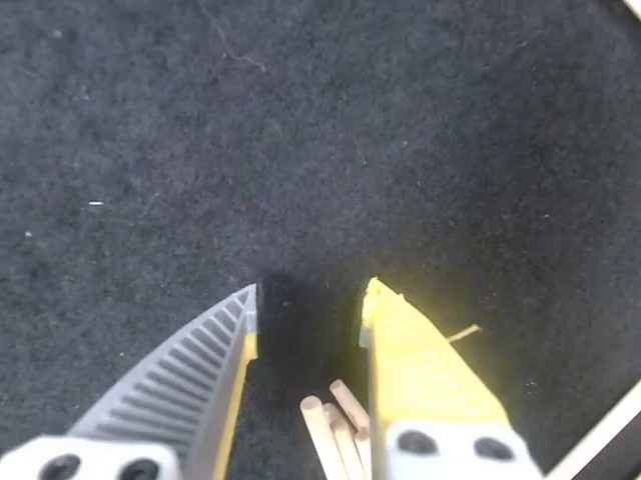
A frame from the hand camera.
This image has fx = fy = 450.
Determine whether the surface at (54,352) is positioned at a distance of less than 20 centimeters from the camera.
Yes.

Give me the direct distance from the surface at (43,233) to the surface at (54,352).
3.3 centimeters.

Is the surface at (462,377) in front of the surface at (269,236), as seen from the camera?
Yes.

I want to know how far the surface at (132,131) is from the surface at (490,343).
11.5 centimeters.

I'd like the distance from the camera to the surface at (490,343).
13.6 centimeters.

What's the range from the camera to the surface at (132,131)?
10.9 centimeters.

